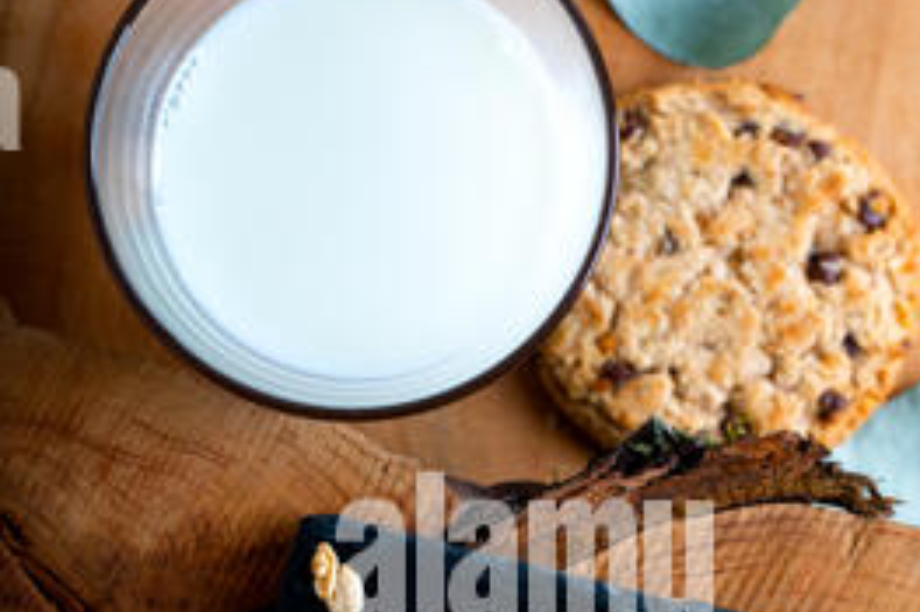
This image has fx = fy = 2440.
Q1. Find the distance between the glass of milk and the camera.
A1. Roughly 36.5 centimeters

